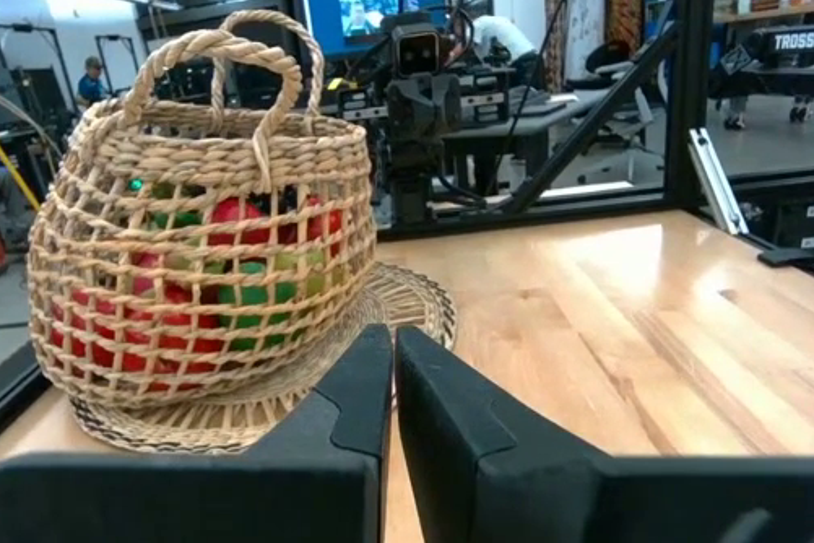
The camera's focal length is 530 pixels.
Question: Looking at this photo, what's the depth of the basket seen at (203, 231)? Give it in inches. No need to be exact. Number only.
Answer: 14

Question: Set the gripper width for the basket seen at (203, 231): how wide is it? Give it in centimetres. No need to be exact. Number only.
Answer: 28

